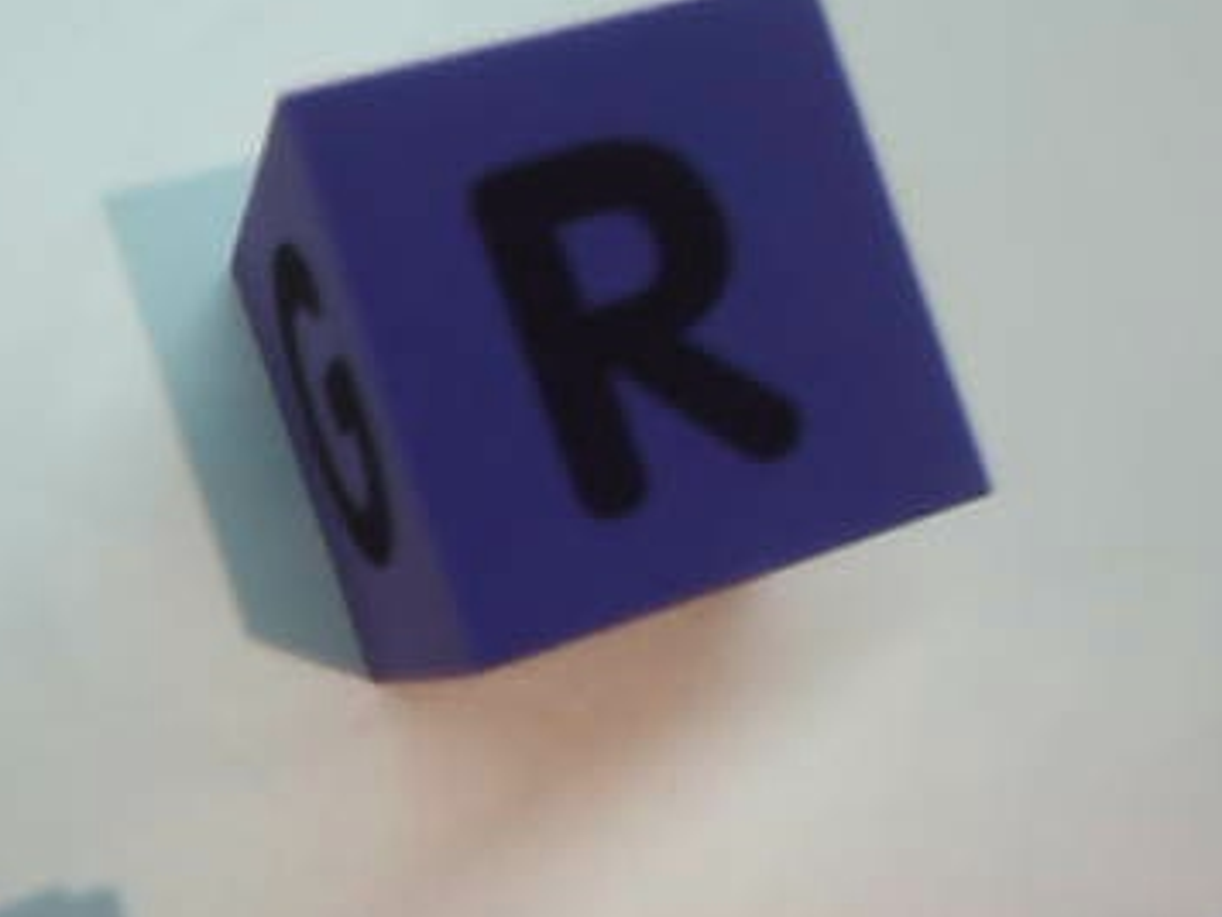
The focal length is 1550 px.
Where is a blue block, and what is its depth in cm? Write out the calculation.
Pixel: (578, 286)
Endpoints: (497, 45), (686, 597)
Apparent size = √((686 − 497)² + (597 − 45)²) = 583 px
Real size ≈ 5.0 cm
Distance = focal length × real size ÷ apparent size = 1550 × 5.0 ÷ 583 = 13.3 cm
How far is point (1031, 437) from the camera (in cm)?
20.2
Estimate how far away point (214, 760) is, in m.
0.170
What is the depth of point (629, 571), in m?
0.132
